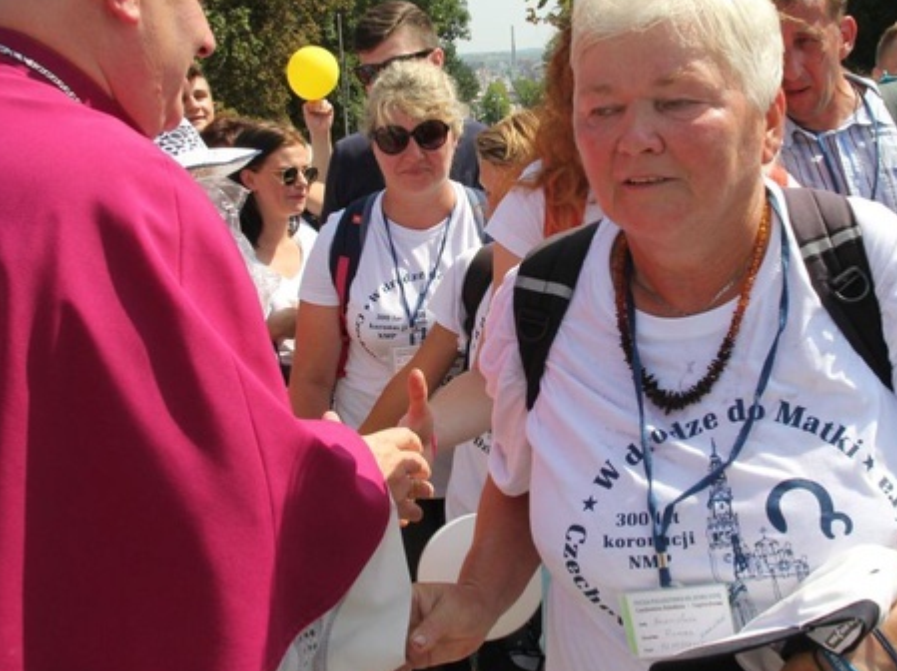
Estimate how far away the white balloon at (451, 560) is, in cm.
275.6
